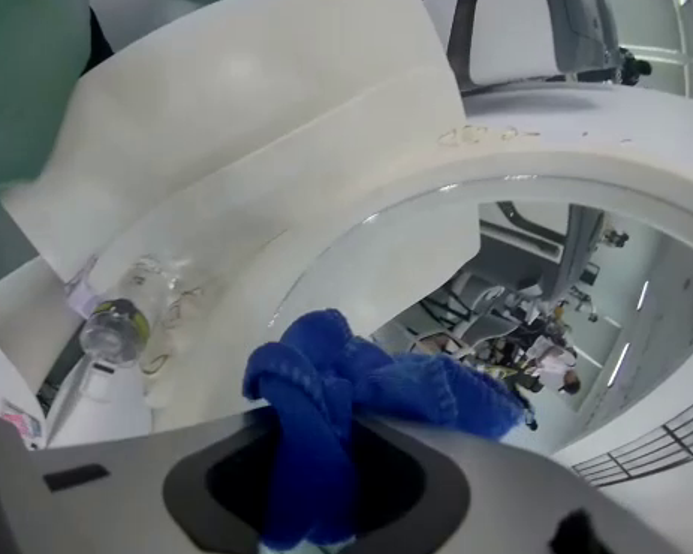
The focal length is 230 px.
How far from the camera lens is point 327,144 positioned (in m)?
0.320

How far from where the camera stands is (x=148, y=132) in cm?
21.0

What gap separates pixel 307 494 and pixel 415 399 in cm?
6.4

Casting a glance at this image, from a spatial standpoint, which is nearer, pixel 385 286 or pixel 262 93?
pixel 262 93

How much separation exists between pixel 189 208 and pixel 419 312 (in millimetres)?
1917

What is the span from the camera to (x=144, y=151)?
0.712 ft

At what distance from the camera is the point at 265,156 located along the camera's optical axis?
288 millimetres

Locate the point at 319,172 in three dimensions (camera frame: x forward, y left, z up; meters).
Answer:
(0.330, 0.039, 0.160)

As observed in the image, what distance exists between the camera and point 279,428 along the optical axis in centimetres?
8.2

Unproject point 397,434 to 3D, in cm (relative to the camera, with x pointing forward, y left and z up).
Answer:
(7.3, -2.0, -5.8)

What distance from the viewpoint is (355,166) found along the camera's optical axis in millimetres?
353

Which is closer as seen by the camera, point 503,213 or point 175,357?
point 175,357

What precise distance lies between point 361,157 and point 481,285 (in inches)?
47.07

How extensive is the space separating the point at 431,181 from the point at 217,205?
0.288 metres

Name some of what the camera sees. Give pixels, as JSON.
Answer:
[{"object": "blue cloth", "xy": [355, 385]}]

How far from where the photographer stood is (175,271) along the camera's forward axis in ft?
0.912

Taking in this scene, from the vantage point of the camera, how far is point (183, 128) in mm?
232

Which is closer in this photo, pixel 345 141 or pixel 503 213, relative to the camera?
pixel 345 141
